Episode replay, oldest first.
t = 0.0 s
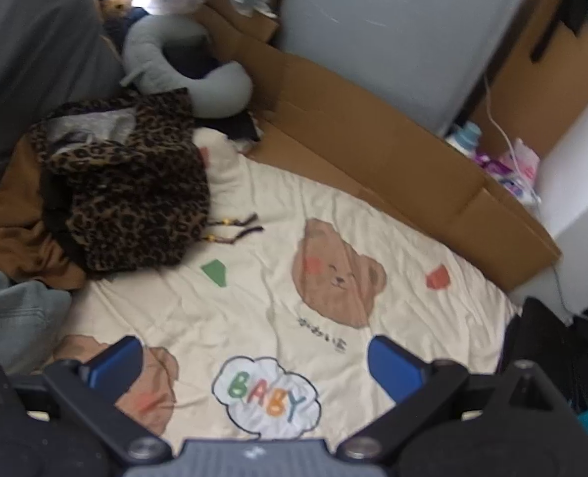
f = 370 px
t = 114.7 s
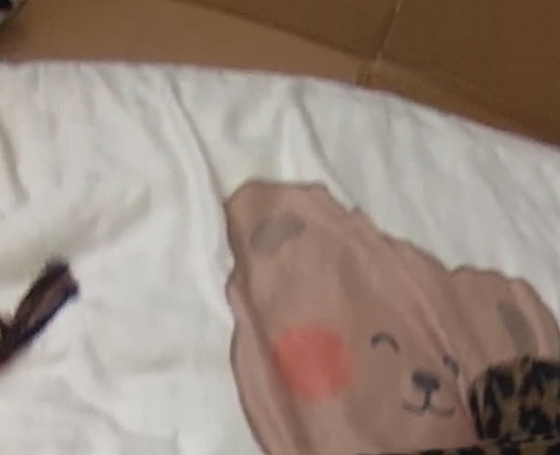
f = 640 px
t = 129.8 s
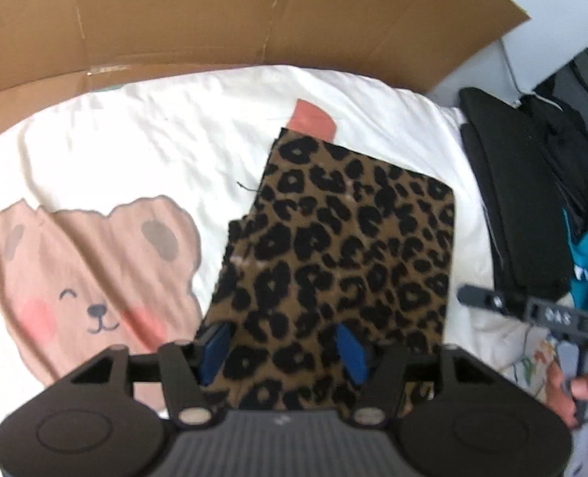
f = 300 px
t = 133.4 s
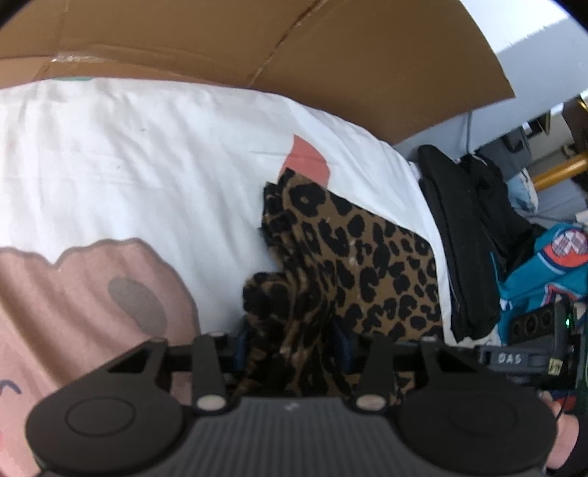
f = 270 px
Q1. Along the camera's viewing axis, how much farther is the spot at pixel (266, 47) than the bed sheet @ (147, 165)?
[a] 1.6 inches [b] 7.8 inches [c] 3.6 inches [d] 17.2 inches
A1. [a]

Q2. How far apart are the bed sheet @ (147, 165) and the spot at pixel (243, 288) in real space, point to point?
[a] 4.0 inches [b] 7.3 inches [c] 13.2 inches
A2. [a]

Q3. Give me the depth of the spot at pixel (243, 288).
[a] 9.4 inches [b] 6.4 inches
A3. [b]

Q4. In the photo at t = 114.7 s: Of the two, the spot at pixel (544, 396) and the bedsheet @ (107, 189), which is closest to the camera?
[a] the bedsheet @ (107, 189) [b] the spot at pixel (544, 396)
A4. [b]

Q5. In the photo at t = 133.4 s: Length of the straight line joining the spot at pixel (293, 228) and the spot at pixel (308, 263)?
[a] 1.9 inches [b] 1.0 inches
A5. [b]

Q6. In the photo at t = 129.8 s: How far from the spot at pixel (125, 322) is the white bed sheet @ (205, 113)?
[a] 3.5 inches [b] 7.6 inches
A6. [b]

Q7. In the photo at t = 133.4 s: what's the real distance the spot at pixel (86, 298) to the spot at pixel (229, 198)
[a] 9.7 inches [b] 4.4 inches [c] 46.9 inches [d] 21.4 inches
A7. [b]

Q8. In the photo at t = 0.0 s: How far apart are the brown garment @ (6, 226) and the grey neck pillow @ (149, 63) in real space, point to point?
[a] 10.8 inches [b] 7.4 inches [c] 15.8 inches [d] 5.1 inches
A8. [c]

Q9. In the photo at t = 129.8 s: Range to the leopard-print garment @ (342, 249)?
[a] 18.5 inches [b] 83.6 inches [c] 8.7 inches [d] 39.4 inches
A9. [c]

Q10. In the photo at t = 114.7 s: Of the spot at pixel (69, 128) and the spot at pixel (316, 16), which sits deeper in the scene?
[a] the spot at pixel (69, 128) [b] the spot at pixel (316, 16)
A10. [b]

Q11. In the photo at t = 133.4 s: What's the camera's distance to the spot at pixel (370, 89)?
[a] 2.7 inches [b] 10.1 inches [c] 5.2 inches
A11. [b]

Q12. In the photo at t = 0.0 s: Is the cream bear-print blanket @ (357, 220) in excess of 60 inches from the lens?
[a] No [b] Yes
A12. [a]

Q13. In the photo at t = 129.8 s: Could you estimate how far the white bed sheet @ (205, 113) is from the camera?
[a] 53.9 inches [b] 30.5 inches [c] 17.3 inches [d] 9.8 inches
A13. [d]

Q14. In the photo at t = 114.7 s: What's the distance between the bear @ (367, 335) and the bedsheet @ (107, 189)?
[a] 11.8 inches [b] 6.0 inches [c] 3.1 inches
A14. [b]

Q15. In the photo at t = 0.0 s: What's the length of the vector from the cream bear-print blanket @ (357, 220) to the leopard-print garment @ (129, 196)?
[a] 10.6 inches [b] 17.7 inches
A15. [b]

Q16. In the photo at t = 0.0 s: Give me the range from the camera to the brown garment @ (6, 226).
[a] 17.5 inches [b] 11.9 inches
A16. [a]

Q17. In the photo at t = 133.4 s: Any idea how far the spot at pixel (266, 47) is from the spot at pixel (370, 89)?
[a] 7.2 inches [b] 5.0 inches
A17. [b]

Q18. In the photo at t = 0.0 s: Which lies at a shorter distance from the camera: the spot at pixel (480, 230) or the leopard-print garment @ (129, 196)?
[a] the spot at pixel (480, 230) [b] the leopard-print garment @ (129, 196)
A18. [b]

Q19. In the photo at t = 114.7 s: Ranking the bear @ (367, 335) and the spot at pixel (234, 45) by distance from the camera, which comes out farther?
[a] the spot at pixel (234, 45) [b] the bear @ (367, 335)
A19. [a]

